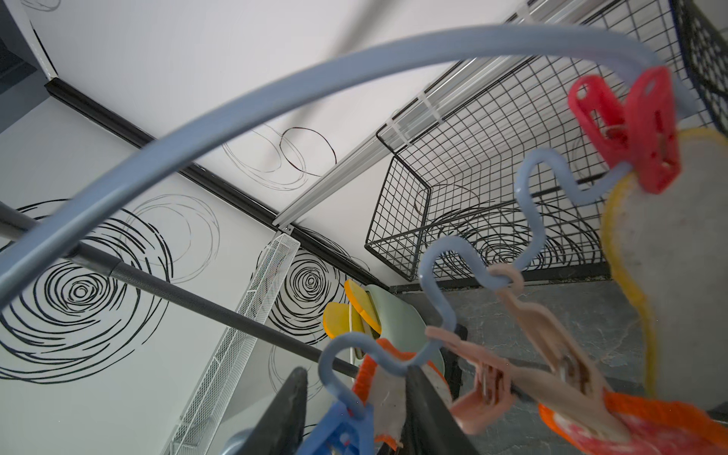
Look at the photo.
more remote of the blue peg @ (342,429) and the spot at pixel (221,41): the spot at pixel (221,41)
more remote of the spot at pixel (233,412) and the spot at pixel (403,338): the spot at pixel (233,412)
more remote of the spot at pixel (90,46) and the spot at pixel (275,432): the spot at pixel (90,46)
